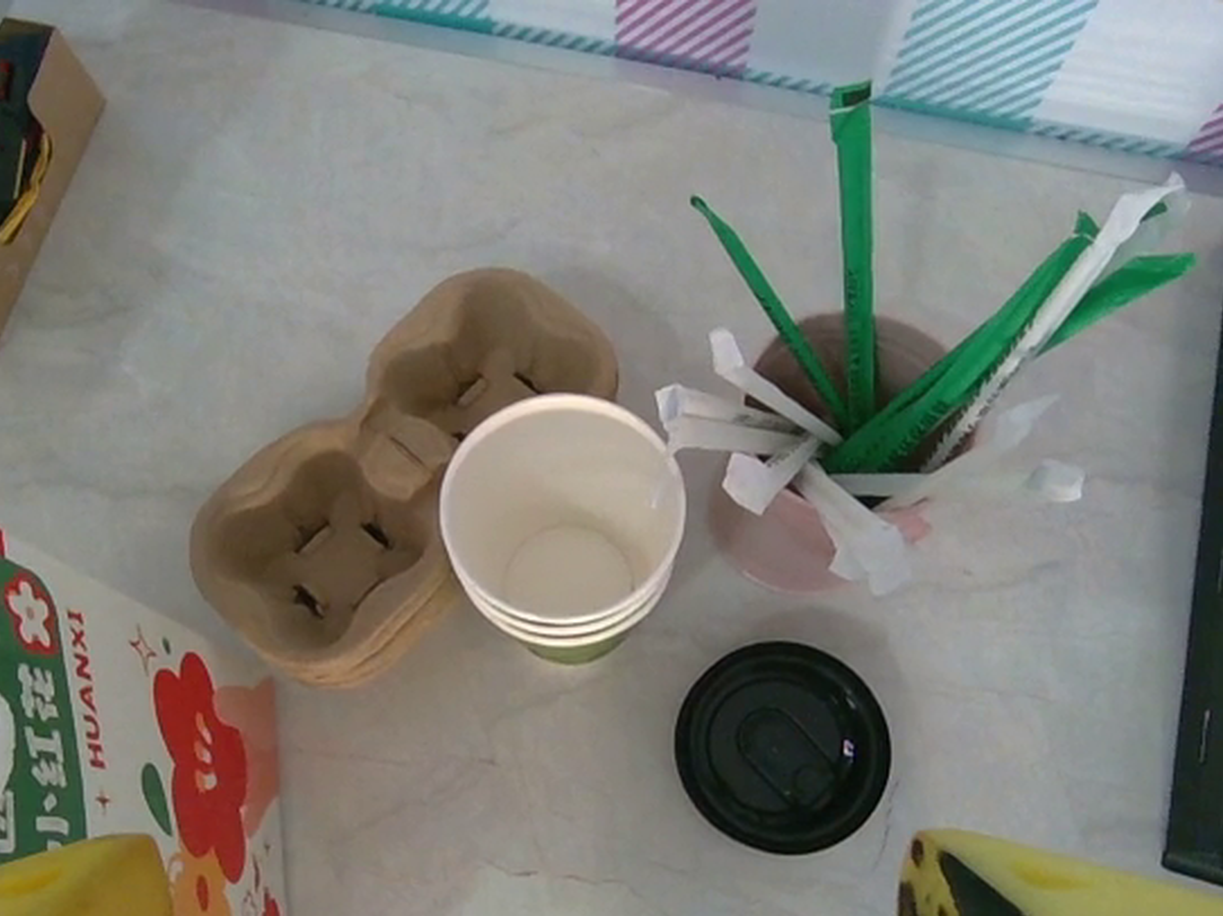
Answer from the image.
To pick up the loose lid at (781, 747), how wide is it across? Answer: 9.1 centimeters wide.
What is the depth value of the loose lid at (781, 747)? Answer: Somewhere near 39.8 centimeters.
